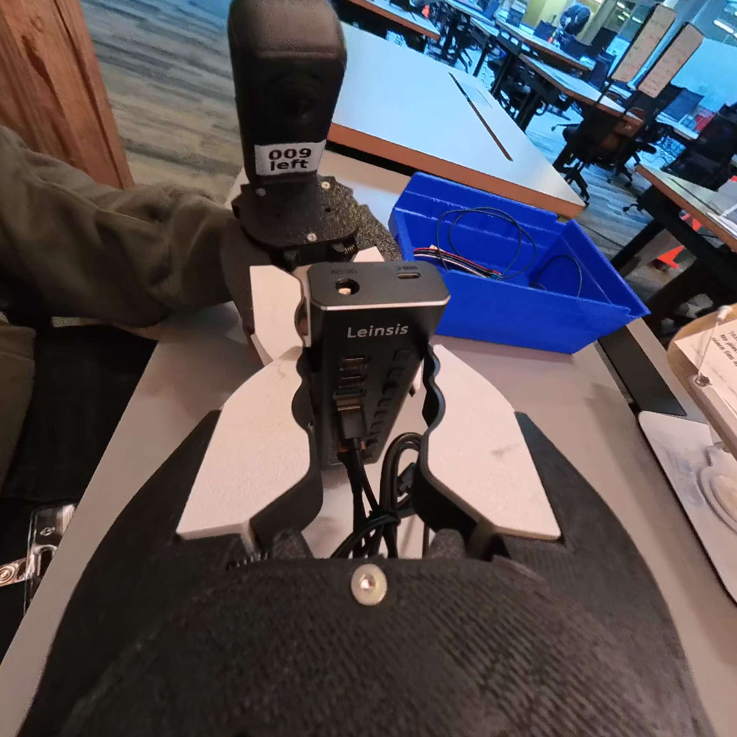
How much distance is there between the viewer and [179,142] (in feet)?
5.96

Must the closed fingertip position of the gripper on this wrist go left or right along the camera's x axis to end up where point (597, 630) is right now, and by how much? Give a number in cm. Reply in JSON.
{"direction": "right", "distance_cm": 3.5}

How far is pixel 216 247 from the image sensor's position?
24.7 cm

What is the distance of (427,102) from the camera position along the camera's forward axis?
2.962 ft

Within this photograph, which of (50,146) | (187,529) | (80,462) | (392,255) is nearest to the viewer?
(187,529)

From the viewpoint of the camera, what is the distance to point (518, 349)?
431 mm

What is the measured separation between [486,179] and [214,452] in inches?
31.96

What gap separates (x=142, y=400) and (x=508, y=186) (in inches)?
31.62

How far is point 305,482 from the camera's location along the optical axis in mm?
71

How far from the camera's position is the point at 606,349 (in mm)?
498

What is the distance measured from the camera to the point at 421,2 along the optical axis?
375.7 centimetres

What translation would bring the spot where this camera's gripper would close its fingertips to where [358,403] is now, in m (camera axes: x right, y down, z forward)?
(-0.005, 0.024, 0.004)

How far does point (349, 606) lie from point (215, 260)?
0.884 feet

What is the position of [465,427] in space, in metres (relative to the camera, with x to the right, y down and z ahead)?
(0.027, 0.016, 0.086)

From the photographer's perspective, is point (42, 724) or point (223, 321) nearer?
point (42, 724)

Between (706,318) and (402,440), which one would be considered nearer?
(402,440)

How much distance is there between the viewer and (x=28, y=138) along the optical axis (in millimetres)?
548

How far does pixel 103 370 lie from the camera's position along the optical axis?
291mm

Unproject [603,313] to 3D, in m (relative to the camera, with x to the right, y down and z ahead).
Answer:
(0.281, -0.066, 0.370)

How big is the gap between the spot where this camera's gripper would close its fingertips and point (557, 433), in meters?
0.32

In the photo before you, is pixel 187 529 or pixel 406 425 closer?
pixel 187 529

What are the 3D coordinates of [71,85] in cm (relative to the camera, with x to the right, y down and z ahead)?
(-53.0, -50.4, 55.1)

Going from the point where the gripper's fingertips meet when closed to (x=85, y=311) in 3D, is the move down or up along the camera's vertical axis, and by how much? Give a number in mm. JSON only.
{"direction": "up", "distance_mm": 42}

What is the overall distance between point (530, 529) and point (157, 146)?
2424mm

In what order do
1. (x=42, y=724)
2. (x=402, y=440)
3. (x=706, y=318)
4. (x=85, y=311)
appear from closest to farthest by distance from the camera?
(x=42, y=724) → (x=402, y=440) → (x=85, y=311) → (x=706, y=318)

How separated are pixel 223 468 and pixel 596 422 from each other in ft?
1.50

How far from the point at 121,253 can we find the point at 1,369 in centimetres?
11.2
